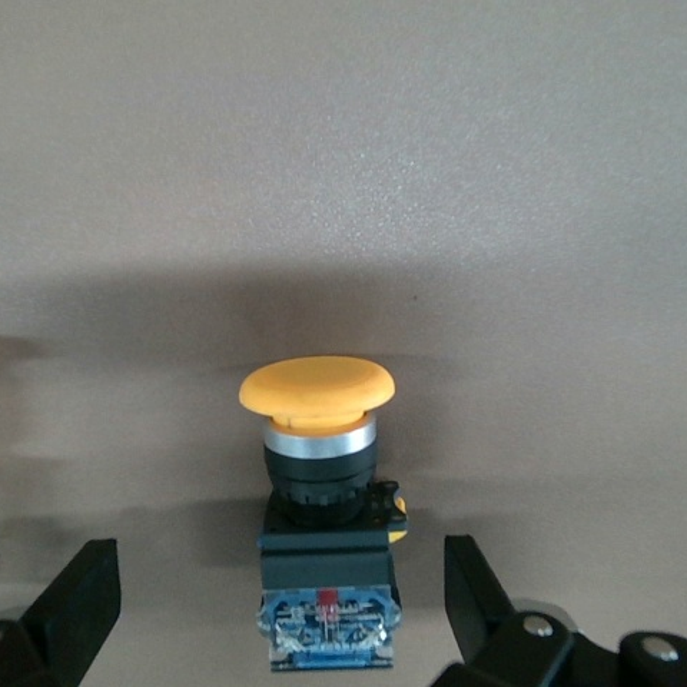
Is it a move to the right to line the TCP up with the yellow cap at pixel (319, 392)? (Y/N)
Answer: Y
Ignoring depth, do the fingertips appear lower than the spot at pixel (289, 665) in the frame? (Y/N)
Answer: N
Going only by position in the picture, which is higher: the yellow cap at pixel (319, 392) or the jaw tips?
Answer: the yellow cap at pixel (319, 392)
